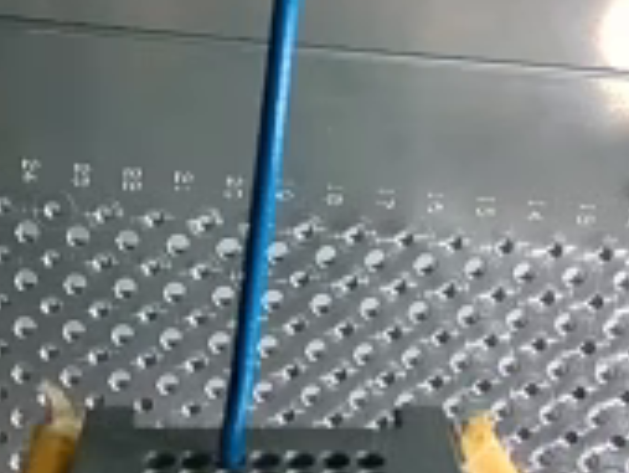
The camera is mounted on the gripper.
Work out how far the spot at pixel (x=199, y=270) is from the spot at pixel (x=467, y=188).
[A] 5.4 centimetres
[B] 2.6 centimetres
[C] 11.1 centimetres
[D] 1.3 centimetres
Answer: C
Please determine how far apart the spot at pixel (x=526, y=217) and the spot at pixel (x=355, y=404) are.
[A] 7.4 centimetres
[B] 10.3 centimetres
Answer: B
I'd like the distance from the camera to the spot at pixel (x=199, y=270).
[A] 44.8 centimetres
[B] 22.9 centimetres
Answer: A
Depth of the spot at pixel (x=467, y=188) from the viewer?
[A] 31.1 centimetres
[B] 44.6 centimetres
Answer: B
How far does the spot at pixel (x=214, y=94) lie from the point of view of this shot?
[A] 43.0 centimetres
[B] 65.2 centimetres
[C] 98.6 centimetres
Answer: A
Looking at this photo, what's the depth of the spot at pixel (x=582, y=370)?
[A] 46.8 centimetres
[B] 23.6 centimetres
Answer: A
How far is the spot at pixel (x=113, y=147) from me, looking through this camera?
[A] 120.8 centimetres
[B] 72.3 centimetres
[C] 43.3 centimetres
Answer: C
Compute the norm of the vector from the spot at pixel (x=582, y=370) to the spot at pixel (x=113, y=147).
[A] 21.2 centimetres
[B] 82.6 centimetres
[C] 41.8 centimetres
Answer: A
